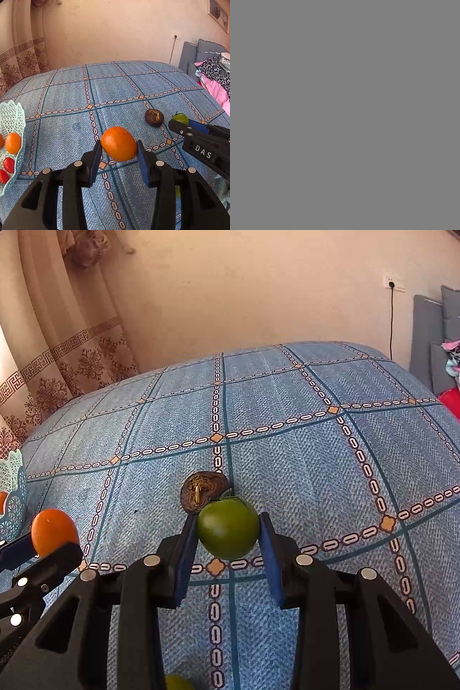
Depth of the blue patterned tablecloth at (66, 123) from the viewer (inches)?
7.9 inches
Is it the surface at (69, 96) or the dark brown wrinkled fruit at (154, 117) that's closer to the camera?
the dark brown wrinkled fruit at (154, 117)
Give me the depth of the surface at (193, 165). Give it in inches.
5.7 inches
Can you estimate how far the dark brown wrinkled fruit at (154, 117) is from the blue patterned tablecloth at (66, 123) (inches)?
6.7 inches
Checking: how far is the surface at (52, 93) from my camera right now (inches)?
10.1 inches
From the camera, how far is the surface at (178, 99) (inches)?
10.4 inches
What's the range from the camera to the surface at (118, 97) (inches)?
10.3 inches
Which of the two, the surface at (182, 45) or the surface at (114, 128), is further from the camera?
the surface at (182, 45)
